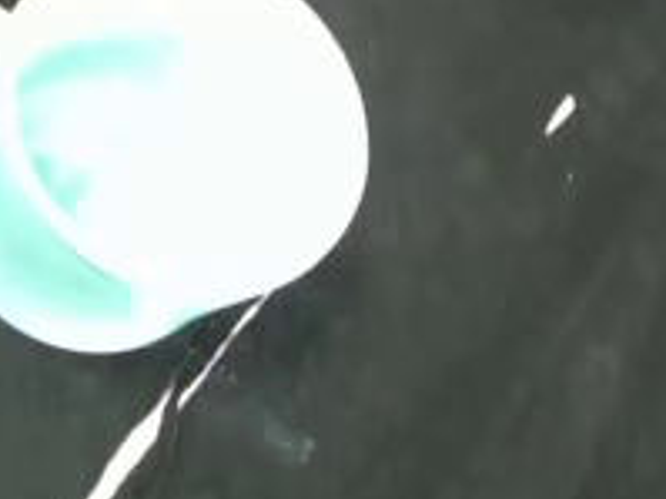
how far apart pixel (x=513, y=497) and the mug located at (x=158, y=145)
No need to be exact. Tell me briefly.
184 mm
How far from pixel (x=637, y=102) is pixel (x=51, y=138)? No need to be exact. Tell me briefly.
Close to 274 mm.
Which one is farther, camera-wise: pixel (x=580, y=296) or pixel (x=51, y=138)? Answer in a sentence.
Pixel (x=580, y=296) is more distant.
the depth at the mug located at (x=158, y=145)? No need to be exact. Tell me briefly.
Estimated at 213 mm.
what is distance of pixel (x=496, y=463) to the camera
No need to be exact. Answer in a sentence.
The camera is 343 mm from pixel (x=496, y=463).
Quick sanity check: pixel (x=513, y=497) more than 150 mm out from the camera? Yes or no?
yes
